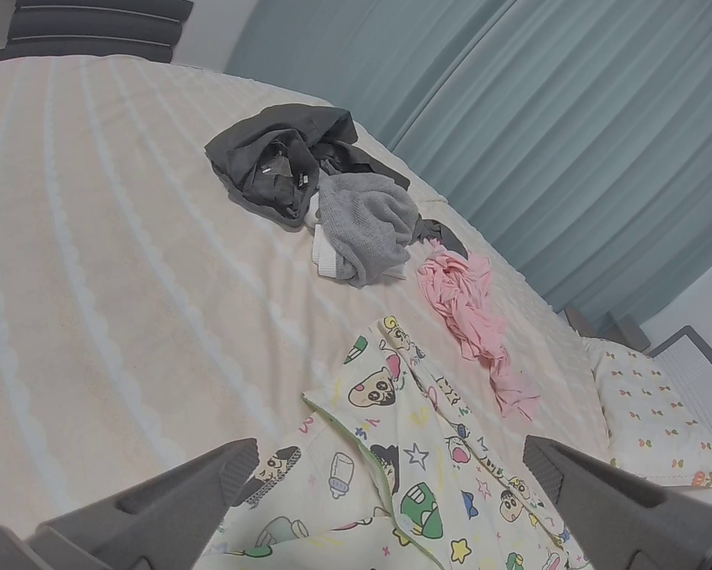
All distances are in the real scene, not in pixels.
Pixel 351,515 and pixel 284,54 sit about 91 inches from each other.
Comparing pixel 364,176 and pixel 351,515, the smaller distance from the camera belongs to pixel 351,515.
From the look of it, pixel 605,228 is 42 inches from the camera.
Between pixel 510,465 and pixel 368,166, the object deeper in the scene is pixel 368,166.
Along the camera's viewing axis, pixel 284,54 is 64 inches out.
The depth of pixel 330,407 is 10 inches.
